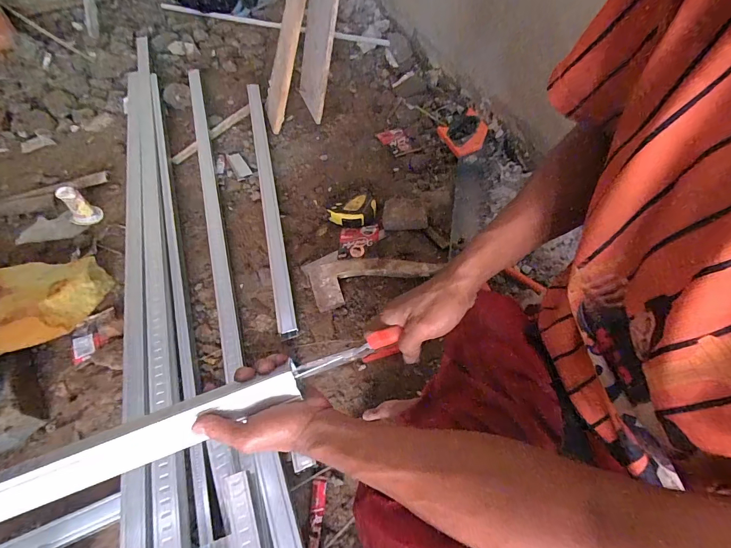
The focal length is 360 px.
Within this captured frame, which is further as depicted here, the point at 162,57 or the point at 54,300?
the point at 162,57

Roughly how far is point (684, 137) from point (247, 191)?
0.900m

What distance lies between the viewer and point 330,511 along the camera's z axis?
1.874 feet

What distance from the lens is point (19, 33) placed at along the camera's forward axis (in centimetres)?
131.3

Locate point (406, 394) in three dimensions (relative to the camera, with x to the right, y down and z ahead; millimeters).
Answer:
(72, 214, 647)

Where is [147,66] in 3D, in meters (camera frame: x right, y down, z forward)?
(-0.688, -0.656, 1.150)

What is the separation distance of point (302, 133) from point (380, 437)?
0.966 meters

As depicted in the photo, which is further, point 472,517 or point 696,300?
point 472,517

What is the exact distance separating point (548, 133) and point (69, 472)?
977 millimetres

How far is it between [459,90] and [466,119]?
5.16 inches

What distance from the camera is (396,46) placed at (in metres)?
1.191

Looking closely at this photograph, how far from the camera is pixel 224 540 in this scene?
1.619 ft

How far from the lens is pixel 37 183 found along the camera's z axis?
965mm

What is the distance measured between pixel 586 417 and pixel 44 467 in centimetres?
49.1

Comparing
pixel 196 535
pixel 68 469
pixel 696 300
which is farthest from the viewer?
pixel 196 535

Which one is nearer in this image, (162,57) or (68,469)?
(68,469)

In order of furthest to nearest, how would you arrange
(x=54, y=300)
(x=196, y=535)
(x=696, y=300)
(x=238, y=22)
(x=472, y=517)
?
(x=238, y=22), (x=54, y=300), (x=196, y=535), (x=472, y=517), (x=696, y=300)

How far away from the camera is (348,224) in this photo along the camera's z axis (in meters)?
0.855

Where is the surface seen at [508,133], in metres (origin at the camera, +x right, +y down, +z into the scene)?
(0.358, -0.354, 0.913)

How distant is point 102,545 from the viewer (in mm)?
578

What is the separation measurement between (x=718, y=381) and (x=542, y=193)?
0.221 metres

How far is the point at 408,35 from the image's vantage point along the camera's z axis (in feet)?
3.915

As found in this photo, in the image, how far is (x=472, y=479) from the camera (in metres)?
0.256
